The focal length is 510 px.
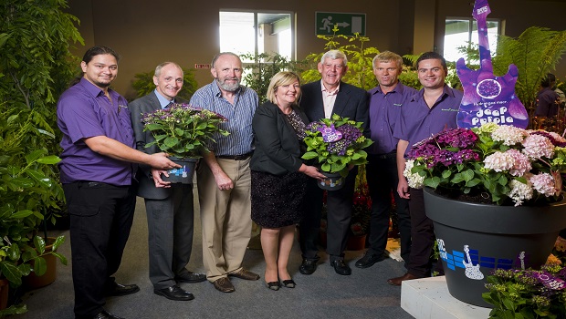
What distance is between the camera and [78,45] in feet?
28.5

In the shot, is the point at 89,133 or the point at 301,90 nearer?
the point at 89,133

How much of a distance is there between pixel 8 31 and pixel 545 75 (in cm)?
385

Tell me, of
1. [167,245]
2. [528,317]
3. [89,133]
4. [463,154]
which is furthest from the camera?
[167,245]

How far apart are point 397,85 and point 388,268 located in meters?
1.38

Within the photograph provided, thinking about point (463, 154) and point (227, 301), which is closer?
point (463, 154)

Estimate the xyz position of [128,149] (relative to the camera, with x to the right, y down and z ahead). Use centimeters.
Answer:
(-85, -5, 279)

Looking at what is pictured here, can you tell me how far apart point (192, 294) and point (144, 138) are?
1.07 m

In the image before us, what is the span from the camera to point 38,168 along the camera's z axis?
3.08m

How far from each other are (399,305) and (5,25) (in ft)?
9.91

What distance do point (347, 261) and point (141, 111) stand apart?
6.49 ft

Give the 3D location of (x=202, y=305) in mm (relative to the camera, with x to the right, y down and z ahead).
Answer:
(-509, 923, 3199)

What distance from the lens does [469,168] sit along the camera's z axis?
7.42 feet

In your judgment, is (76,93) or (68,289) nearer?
(76,93)

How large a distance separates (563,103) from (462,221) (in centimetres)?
358

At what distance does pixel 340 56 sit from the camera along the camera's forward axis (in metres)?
3.53

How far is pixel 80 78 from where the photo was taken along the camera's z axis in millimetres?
2893

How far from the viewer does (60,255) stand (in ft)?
6.94

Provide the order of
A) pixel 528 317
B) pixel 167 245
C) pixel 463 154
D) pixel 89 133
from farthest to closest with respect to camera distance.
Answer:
pixel 167 245 → pixel 89 133 → pixel 463 154 → pixel 528 317

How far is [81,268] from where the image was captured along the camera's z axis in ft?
9.28

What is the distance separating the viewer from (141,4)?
9.03 meters

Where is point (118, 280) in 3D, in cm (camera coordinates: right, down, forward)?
(-117, 86, 360)

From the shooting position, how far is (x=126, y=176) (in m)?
2.90
